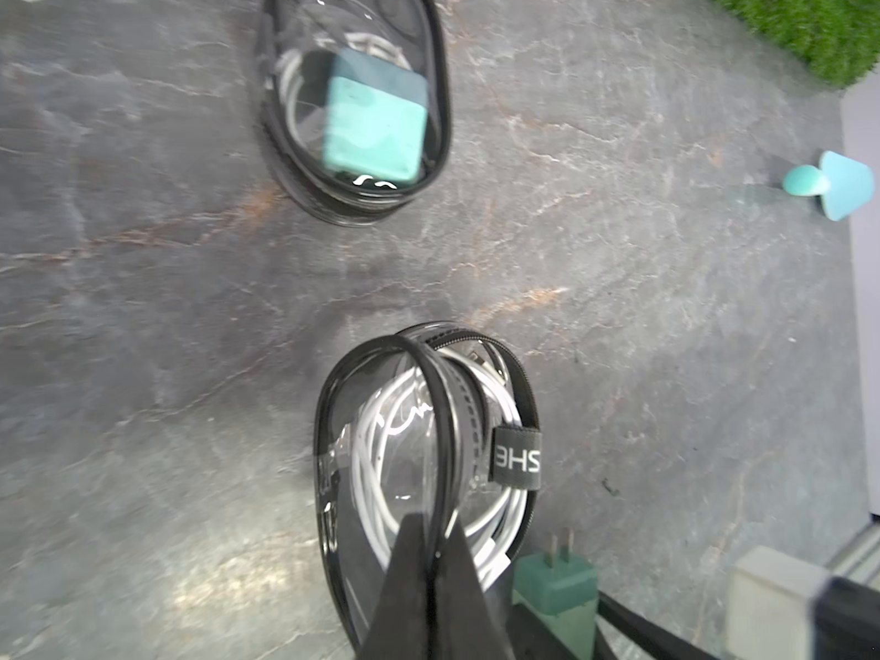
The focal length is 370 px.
Check whether the width of the teal charger near (377,94) is under 0.02 metres.
No.
